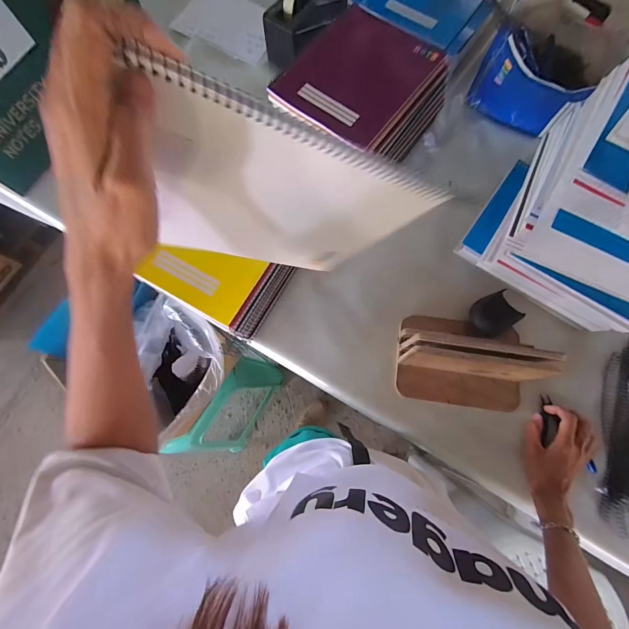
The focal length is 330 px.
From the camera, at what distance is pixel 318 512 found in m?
0.252

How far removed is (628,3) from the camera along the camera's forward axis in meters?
0.813

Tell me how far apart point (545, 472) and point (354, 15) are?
2.641ft

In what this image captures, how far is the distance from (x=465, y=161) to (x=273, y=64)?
0.428 meters

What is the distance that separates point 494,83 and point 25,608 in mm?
844

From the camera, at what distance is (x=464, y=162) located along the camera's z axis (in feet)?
2.062

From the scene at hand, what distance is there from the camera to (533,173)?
0.482m

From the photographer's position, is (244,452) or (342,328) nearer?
(342,328)

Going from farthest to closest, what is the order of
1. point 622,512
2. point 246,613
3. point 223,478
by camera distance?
1. point 223,478
2. point 622,512
3. point 246,613

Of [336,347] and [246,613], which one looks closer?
[246,613]

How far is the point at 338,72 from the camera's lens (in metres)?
0.542

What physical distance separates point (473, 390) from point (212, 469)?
1.044 metres

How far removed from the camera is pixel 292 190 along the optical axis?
0.901 feet

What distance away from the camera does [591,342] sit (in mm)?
538

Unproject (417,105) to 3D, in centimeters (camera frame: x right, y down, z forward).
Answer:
(16.9, -34.1, 53.8)

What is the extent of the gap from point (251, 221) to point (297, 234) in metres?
0.054

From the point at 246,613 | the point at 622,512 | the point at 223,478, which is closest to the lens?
the point at 246,613

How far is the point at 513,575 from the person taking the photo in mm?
250

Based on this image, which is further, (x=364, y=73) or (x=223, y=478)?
(x=223, y=478)

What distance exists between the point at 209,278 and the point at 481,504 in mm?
849

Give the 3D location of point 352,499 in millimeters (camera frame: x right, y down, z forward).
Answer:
(31, 149, 265)

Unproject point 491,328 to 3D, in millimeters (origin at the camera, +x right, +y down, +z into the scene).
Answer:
(285, 22, 526)

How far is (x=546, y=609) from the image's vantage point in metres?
0.226
